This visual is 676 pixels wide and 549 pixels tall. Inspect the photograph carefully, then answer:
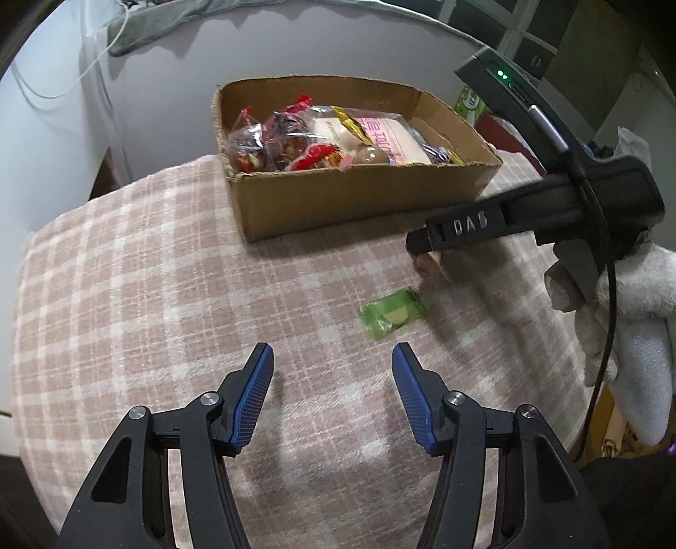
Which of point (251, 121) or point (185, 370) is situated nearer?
point (185, 370)

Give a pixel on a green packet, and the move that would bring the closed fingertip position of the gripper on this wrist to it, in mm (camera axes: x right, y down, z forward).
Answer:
[391,313], offset (40, -13, 42)

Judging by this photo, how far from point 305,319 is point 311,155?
0.355ft

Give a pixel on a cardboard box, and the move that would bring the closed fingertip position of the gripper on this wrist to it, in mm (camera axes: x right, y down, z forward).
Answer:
(355, 203), offset (16, -91, 52)

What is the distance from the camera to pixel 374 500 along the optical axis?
0.112 m

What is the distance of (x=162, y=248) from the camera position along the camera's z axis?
167 millimetres

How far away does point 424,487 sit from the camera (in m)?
0.119

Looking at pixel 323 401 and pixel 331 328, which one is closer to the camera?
pixel 323 401

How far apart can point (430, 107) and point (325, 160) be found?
21.1 cm

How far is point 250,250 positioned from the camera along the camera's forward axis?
7.08 inches

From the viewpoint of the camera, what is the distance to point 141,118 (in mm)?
402

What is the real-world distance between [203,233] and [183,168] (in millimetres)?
90

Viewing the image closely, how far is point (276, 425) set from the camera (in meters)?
0.129

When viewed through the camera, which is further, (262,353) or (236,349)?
(236,349)

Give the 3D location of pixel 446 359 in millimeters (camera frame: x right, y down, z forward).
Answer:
(80, 55, 165)

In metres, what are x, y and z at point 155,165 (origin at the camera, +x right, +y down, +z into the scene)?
(-0.486, -0.315, 0.537)

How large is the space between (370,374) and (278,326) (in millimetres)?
65

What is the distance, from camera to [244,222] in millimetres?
161

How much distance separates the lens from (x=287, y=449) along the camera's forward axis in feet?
0.403

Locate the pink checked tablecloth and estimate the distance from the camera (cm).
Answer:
(148,296), 14.9 cm
